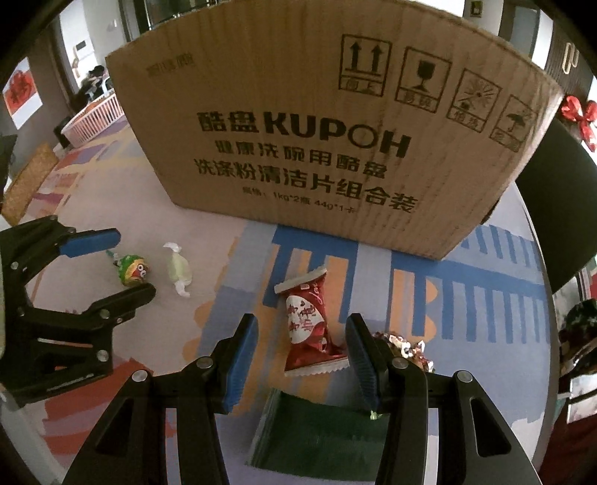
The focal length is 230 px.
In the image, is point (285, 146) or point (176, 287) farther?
point (176, 287)

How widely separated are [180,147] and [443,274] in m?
0.202

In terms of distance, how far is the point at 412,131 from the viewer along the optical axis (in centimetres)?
7.4

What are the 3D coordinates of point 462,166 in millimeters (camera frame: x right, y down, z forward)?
(71, -40, 78)

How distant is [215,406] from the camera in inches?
2.40

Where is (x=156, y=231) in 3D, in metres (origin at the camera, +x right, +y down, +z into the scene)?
(-0.129, -0.022, 0.175)

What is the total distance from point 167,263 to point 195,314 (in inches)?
2.03

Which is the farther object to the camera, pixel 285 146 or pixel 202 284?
pixel 202 284

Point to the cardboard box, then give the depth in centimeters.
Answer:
[317,142], 9.5 centimeters

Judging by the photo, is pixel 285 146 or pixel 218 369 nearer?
pixel 218 369

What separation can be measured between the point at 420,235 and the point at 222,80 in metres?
0.139

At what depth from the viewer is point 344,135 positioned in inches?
3.45

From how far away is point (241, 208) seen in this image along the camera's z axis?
16.1 centimetres

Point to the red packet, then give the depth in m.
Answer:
[308, 323], 0.118 m

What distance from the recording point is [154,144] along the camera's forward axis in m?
0.115

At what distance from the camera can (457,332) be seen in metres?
0.129

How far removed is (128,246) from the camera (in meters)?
0.168

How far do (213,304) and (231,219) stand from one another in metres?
0.070

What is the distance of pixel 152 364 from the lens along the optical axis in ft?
0.398
